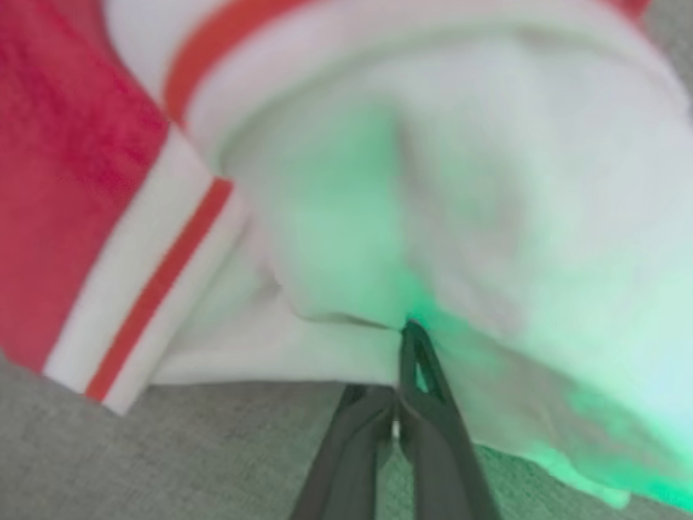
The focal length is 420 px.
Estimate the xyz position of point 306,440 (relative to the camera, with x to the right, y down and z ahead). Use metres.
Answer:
(-0.008, 0.037, 0.089)

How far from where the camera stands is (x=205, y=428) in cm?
8.7

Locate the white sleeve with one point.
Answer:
[522, 298]

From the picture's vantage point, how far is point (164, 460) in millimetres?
88

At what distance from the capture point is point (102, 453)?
0.088 metres

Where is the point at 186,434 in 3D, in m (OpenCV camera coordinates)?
(-0.032, 0.035, 0.087)

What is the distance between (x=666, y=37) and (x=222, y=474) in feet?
0.407

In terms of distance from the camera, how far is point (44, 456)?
0.289 ft

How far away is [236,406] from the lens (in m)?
0.086

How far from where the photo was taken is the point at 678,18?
0.246 ft

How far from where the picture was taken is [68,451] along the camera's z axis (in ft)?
0.288

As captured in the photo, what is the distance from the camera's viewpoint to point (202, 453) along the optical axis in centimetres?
8.8
